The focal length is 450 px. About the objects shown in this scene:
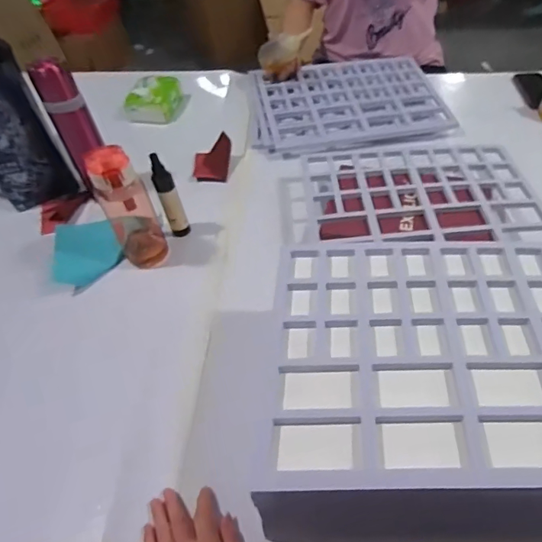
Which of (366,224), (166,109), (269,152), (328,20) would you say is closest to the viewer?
(366,224)

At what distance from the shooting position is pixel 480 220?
792 millimetres

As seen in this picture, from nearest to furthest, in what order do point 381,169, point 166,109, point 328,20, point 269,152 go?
1. point 381,169
2. point 269,152
3. point 166,109
4. point 328,20

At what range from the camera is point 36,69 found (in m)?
0.871

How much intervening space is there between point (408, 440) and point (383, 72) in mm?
1140

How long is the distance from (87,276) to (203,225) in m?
0.228

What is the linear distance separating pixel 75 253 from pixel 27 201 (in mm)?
251

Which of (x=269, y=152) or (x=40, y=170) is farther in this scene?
(x=269, y=152)

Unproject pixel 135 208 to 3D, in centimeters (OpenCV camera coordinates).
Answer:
(-22.9, -10.4, 87.1)

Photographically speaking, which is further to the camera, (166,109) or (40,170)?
(166,109)

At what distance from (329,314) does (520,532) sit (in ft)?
1.093

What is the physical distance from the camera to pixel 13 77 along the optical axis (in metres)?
0.921

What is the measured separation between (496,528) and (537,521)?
46 millimetres

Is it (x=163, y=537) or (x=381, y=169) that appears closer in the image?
(x=163, y=537)

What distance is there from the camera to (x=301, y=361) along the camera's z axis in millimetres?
507

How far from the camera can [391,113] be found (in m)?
1.143

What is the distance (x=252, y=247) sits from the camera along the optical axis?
88.3cm

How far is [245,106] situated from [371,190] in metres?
0.534

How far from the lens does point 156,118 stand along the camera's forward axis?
4.051 feet

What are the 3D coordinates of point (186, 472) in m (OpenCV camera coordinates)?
(-0.104, 0.259, 0.577)

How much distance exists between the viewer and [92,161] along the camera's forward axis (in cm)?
74.7

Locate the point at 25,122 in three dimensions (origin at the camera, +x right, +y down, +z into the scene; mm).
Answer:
(-425, -256, 935)

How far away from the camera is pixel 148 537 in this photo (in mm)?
509
